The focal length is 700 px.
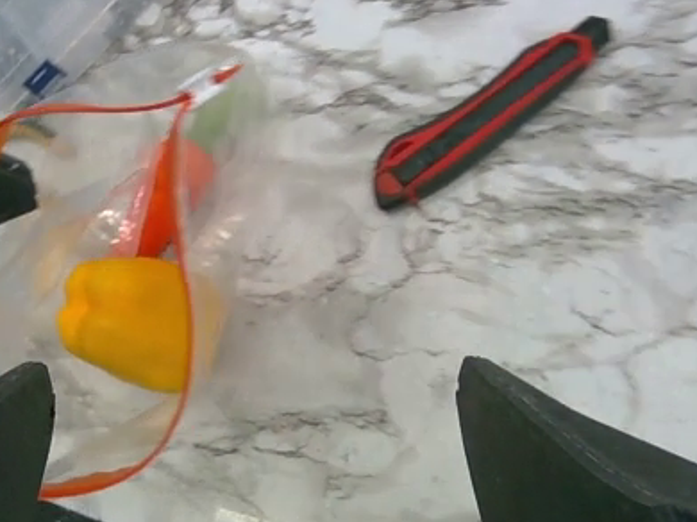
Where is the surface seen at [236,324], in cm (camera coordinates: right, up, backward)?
(-7.2, -4.1, -44.6)

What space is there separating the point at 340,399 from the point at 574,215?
16.9cm

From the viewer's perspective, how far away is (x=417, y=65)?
450 mm

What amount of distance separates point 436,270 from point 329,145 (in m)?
0.108

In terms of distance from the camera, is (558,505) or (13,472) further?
(13,472)

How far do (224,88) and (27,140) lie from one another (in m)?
0.168

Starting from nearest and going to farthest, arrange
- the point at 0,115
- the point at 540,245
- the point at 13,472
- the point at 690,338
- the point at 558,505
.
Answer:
the point at 558,505
the point at 13,472
the point at 690,338
the point at 540,245
the point at 0,115

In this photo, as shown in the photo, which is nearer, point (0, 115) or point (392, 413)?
point (392, 413)

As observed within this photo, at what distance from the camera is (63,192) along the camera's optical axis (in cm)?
50.5

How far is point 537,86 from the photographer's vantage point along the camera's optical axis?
409 millimetres

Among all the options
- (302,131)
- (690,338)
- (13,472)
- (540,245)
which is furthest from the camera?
(302,131)

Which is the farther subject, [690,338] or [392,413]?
[392,413]

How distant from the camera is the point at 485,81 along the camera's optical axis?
436 millimetres

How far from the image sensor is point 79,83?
0.519 meters

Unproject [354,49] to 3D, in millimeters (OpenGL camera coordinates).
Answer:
(3, 138, -464)

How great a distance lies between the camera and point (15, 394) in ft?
0.395

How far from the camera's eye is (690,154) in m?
0.395

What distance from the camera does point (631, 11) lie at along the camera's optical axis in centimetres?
42.1

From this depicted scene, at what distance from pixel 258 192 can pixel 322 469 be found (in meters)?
0.181

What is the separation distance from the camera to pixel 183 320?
0.367 metres

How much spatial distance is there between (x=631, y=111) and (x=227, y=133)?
249mm

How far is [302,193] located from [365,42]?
0.352ft

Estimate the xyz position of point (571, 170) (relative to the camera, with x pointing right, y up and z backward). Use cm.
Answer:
(12.5, 5.1, -41.1)
